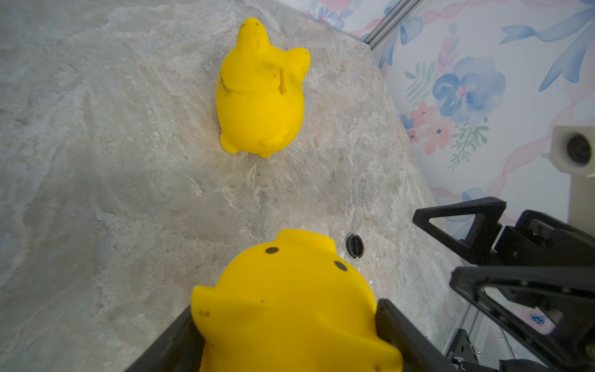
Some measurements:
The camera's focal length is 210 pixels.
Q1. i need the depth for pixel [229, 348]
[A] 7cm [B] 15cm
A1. [A]

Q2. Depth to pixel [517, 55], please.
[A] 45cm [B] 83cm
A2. [A]

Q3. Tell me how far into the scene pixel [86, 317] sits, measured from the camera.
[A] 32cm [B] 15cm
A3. [B]

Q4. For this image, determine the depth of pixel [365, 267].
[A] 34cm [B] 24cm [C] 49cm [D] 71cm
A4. [A]

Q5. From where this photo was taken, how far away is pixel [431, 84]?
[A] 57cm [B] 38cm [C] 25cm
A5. [A]

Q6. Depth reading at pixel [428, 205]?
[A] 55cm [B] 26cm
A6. [A]

